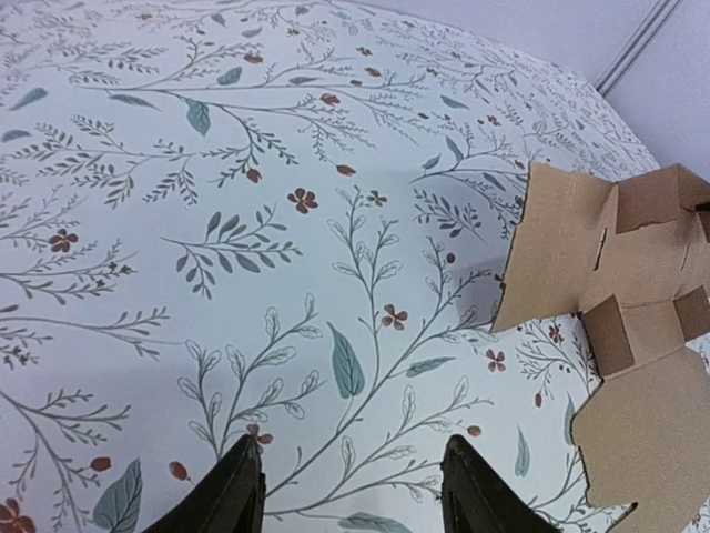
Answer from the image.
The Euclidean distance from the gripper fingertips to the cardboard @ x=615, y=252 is 22.0 cm.
